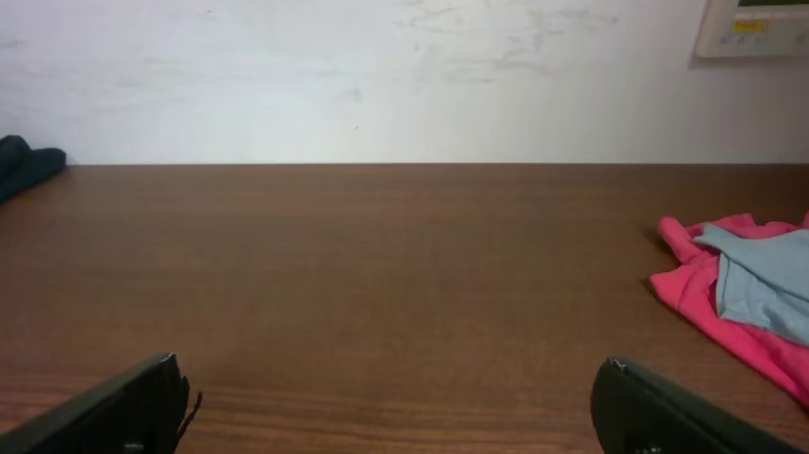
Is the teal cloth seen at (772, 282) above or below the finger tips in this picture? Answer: above
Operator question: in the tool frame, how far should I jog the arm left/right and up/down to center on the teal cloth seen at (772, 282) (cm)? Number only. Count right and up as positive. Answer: (30.0, -12.0)
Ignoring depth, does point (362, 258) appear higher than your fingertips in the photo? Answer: yes
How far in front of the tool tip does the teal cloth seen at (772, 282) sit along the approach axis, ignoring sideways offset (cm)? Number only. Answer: 22.2
